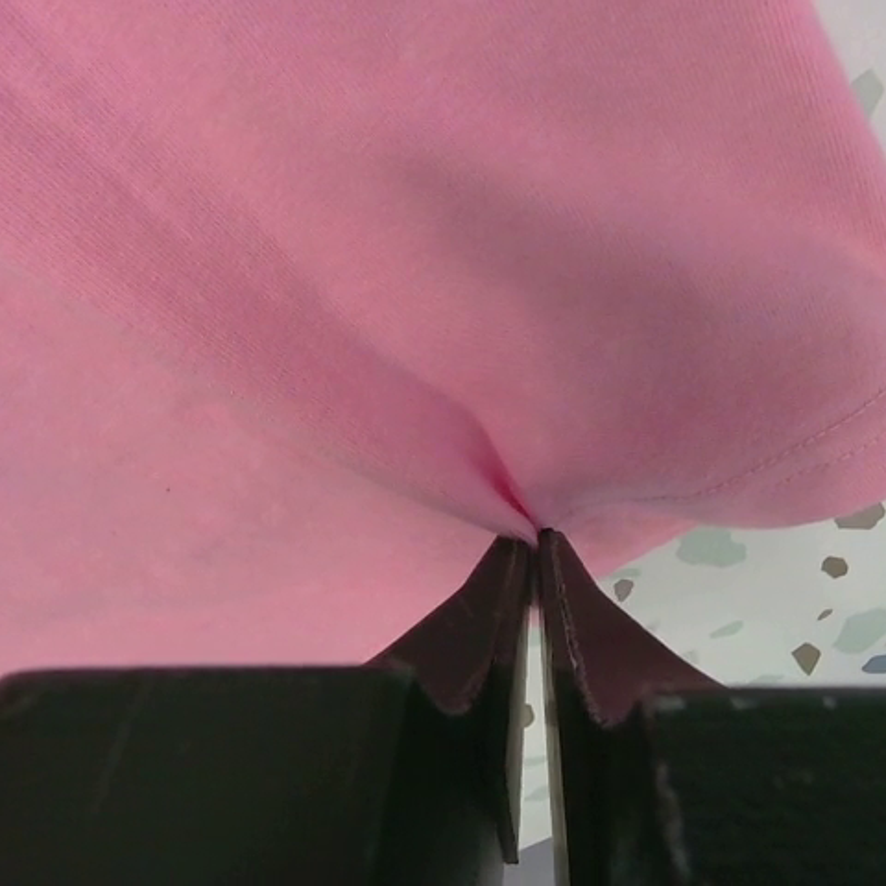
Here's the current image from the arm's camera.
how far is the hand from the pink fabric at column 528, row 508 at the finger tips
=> 0.8 cm
